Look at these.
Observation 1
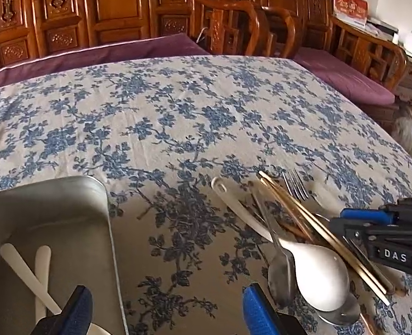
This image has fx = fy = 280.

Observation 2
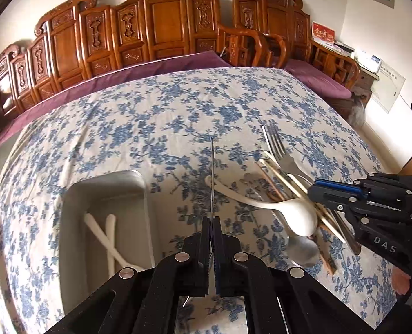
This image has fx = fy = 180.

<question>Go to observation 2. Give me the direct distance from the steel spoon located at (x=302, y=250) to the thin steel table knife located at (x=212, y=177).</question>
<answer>6.5 inches</answer>
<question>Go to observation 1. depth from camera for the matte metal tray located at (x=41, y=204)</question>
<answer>8.5 inches</answer>
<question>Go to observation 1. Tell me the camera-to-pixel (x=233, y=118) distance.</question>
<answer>16.5 inches</answer>
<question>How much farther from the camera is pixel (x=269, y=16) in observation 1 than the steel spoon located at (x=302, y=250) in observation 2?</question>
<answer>25.9 inches</answer>
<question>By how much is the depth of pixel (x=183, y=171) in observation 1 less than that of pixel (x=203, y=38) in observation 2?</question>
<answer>25.1 inches</answer>
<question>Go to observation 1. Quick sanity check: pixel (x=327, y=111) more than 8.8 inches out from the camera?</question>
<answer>Yes</answer>
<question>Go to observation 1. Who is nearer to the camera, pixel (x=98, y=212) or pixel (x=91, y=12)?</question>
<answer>Pixel (x=98, y=212)</answer>
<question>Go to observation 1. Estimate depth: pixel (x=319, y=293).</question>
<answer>7.6 inches</answer>
